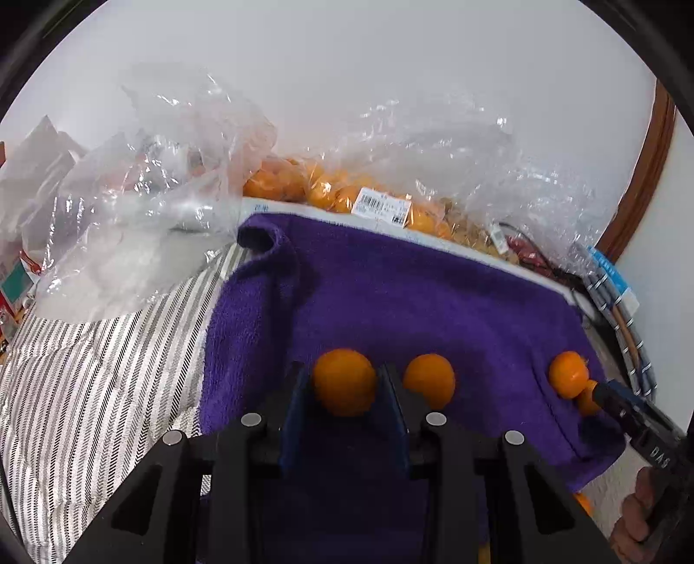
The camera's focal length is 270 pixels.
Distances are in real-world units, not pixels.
A straight line from the spot at (454, 319) to the spot at (217, 375) would be 18 cm long.
Compared with the spot at (523, 454), the spot at (259, 401) is farther from the lens by 5 cm.
Of the spot at (357, 149) and the spot at (454, 319), the lower depth value goes to the spot at (454, 319).
Of the spot at (217, 375) and the spot at (312, 104), the one with the larger depth is the spot at (312, 104).
From where the picture was taken, the spot at (493, 332) is about 21 cm away.
The real-world distance between the spot at (259, 401) and the spot at (357, 149) is approximately 29 cm.
